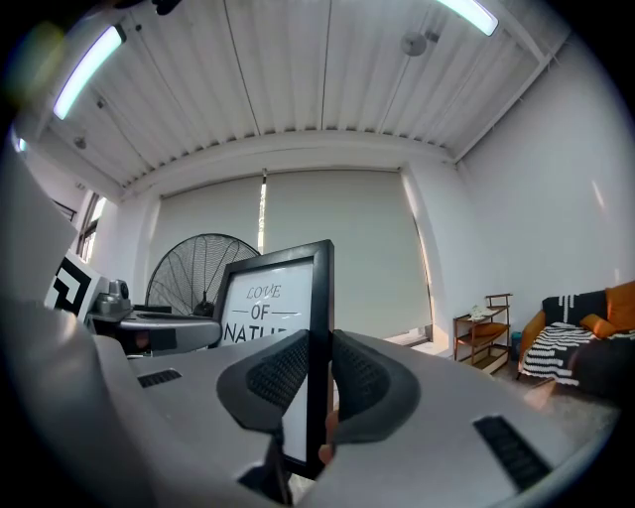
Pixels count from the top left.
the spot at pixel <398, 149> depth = 173.7 cm
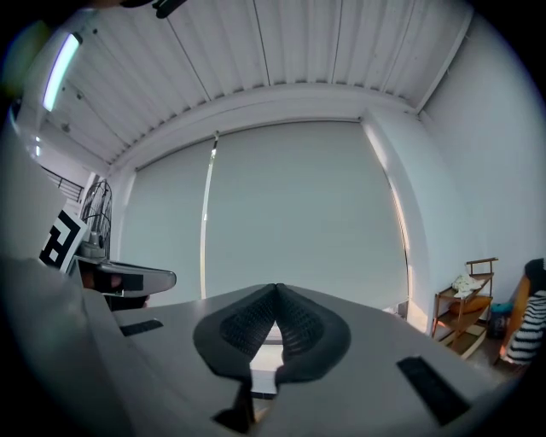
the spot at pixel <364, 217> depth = 104.6 cm
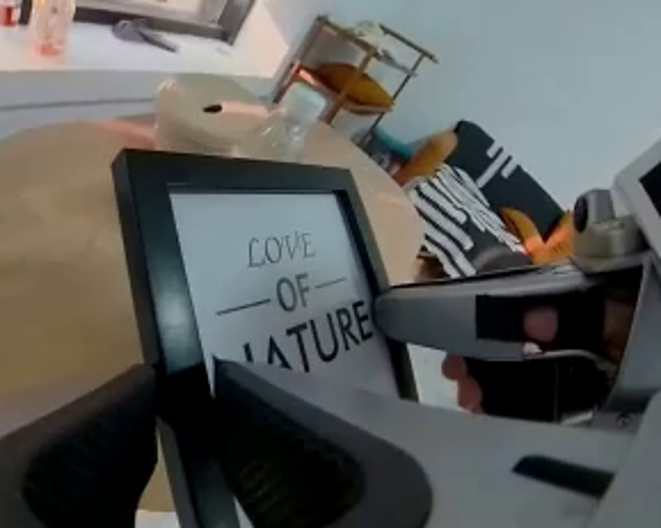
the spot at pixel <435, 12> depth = 204.8 cm
